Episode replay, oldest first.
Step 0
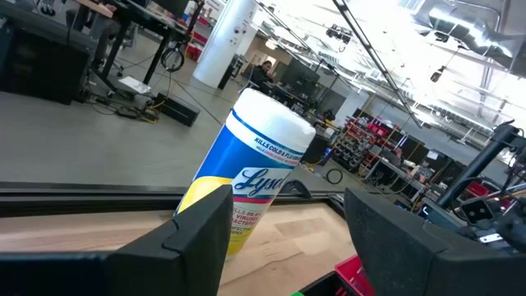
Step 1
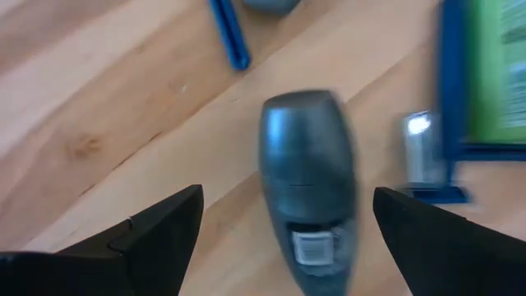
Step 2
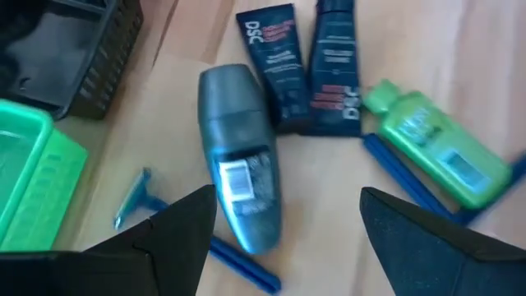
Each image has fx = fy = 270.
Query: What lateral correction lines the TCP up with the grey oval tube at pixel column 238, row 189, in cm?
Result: left 2.6
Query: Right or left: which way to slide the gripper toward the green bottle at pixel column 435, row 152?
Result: right
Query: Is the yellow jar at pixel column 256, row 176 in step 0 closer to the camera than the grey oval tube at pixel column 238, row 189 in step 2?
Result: no
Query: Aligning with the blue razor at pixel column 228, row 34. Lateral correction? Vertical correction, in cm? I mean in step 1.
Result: left 2.8, up 6.4
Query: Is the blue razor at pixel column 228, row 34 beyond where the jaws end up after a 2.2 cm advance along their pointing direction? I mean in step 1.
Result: yes
